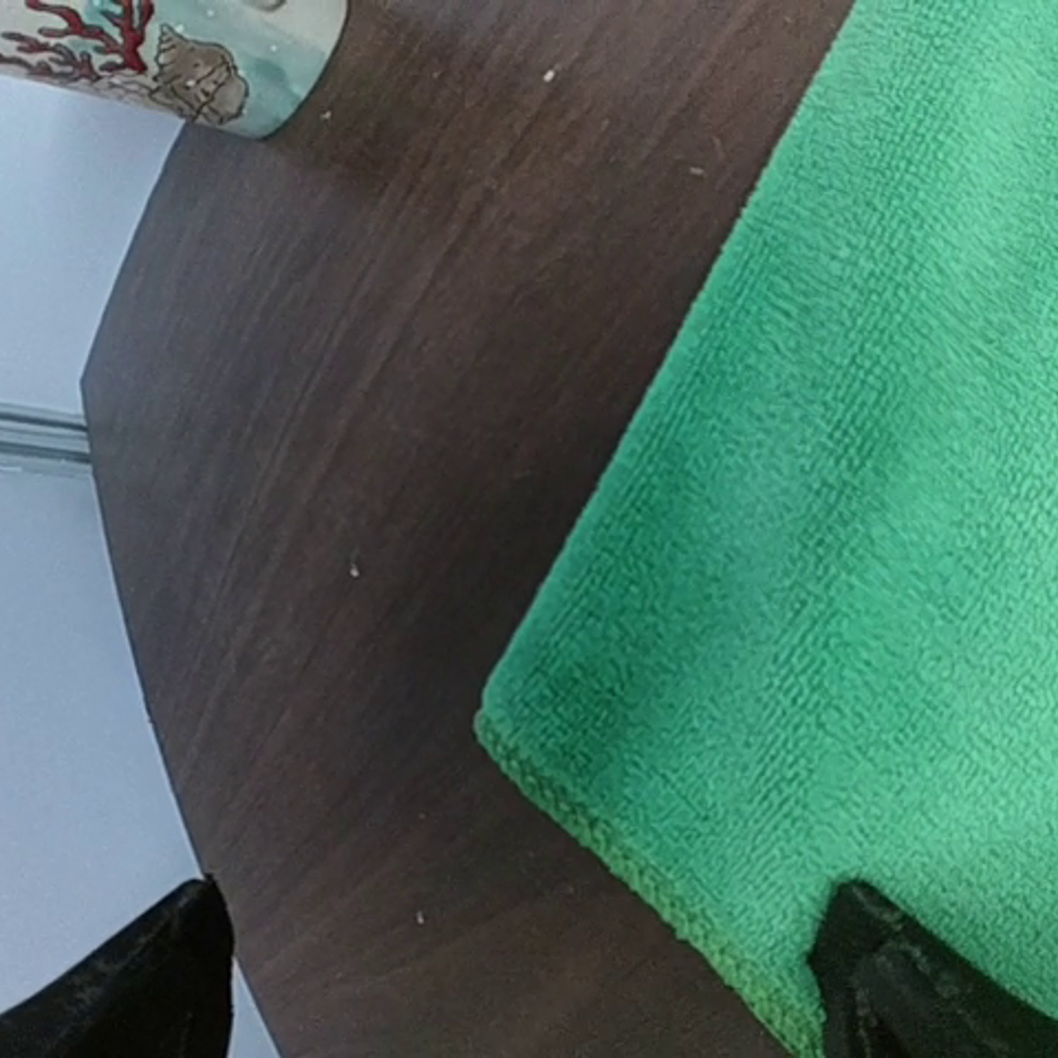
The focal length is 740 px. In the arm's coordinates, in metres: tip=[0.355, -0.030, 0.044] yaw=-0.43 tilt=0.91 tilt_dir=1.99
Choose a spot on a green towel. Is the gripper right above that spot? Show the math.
Green towel: at (865, 622)
Going straight down, the gripper lands at: (625, 894)
Offset right in the picture: about 0.036 m
Offset up in the picture: about 0.043 m
Picture right, in the arm's axes = (cos(yaw), sin(yaw)) = (cos(-0.43), sin(-0.43)) = (0.909, -0.417)
Picture up, in the arm's axes = (-sin(yaw), cos(yaw)) = (0.417, 0.909)
Move = offset right * picture right + offset up * picture up = 0.036 * (0.909, -0.417) + 0.043 * (0.417, 0.909) = (0.051, 0.024) m
Target = tip + move = (0.355, -0.030) + (0.051, 0.024) = (0.406, -0.006) m
Distance to move = sqrt(0.051^2 + 0.024^2) = 0.056 m
Lined up (within 0.02 m)? 0.056 >= 0.02, so no
